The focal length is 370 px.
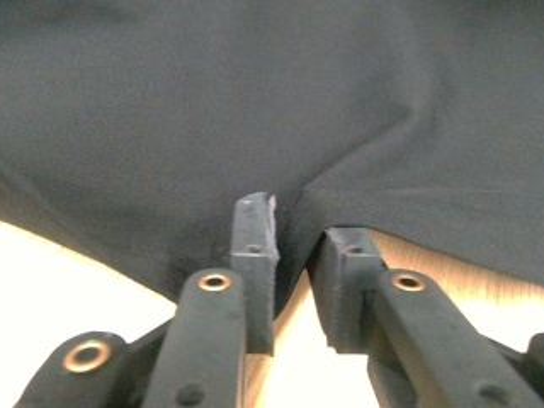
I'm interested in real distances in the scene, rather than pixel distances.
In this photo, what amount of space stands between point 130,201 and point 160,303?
0.146 feet

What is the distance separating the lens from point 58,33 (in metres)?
0.18

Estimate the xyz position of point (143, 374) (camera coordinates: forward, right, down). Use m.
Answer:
(0.062, -0.022, 0.029)

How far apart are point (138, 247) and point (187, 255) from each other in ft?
0.06

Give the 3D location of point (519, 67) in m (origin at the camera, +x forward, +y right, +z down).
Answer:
(0.196, 0.127, -0.070)

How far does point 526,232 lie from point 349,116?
85mm

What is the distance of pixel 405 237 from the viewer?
5.53 inches

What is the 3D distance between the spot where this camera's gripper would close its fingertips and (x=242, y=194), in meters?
0.04

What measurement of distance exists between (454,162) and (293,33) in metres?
0.10

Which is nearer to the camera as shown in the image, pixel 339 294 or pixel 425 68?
pixel 339 294

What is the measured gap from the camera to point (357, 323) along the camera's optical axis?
0.08m

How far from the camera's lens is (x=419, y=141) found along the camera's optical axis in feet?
0.56

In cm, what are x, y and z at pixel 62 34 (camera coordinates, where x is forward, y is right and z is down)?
(18.3, -10.8, -8.7)

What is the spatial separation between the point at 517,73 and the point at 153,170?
0.19 meters

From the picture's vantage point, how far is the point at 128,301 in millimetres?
125

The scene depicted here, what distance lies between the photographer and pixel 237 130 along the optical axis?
0.551 feet

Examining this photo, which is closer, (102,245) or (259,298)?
(259,298)

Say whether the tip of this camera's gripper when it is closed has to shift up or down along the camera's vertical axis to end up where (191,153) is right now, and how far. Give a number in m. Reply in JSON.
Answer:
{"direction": "up", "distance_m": 0.030}

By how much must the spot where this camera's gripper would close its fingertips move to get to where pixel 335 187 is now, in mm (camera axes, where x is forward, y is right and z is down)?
(38, 23, -14)

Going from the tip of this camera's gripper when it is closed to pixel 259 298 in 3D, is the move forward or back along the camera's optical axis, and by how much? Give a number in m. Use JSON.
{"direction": "back", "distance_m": 0.034}

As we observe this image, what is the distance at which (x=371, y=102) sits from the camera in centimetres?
17.7

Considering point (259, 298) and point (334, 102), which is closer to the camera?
point (259, 298)

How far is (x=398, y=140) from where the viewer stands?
0.17 m

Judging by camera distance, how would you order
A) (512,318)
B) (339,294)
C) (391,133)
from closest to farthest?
(339,294), (512,318), (391,133)

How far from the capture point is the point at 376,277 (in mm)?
79

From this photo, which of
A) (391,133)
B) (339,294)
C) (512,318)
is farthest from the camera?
(391,133)

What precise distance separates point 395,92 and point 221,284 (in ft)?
0.47
